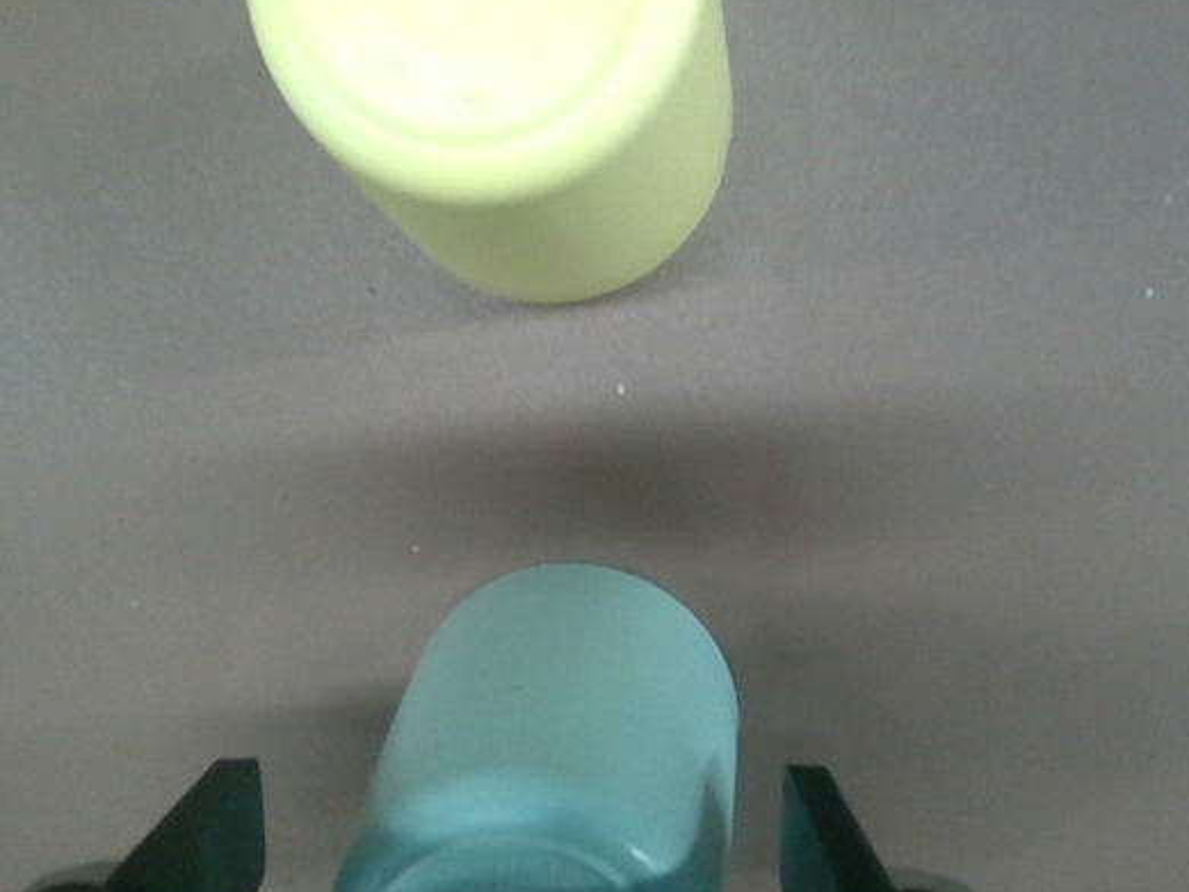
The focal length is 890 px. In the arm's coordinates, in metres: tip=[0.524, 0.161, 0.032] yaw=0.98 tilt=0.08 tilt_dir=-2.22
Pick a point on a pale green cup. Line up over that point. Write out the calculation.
Pale green cup: pixel (516, 87)
Going straight down, the gripper lands at: (531, 788)
Error right in the picture ≈ 0.007 m
Error up in the picture ≈ 0.111 m
Picture right, in the arm's axes = (cos(yaw), sin(yaw)) = (cos(0.98), sin(0.98)) = (0.557, 0.830)
Picture up, in the arm's axes = (-sin(yaw), cos(yaw)) = (-0.830, 0.557)
Move = error right · picture right + error up · picture up = 0.007 · (0.557, 0.830) + 0.111 · (-0.830, 0.557) = (-0.088, 0.068) m
New position = tip + move = (0.524, 0.161) + (-0.088, 0.068) = (0.436, 0.229) m
Distance to move = √((-0.088)² + 0.068²) = 0.111 m
Lined up before the move (within 0.02 m)? 0.111 ≥ 0.02, so no
